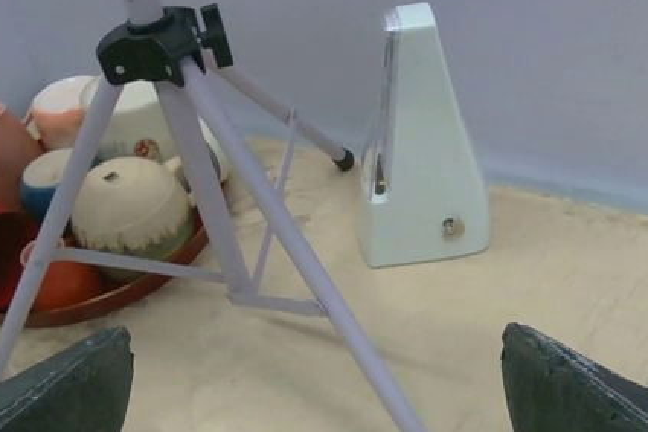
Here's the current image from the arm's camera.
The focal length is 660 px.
Query: What advance is still needed to bring the fingertips level with the tripod seen at [165, 52], in centimetres? Answer in JSON.
Result: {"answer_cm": 23.2}
Query: Is the target, the white metronome seen at [426, 197], left or right of where the fingers are? Answer in JSON.
Result: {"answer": "right"}
Query: How far does the hand need to go straight ahead to be even with the white metronome seen at [426, 197], in centimetres? Answer in JSON.
Result: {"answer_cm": 31.2}
Query: does the gripper need to shift right to line up with the tripod seen at [165, 52]
Answer in JSON.
Result: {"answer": false}
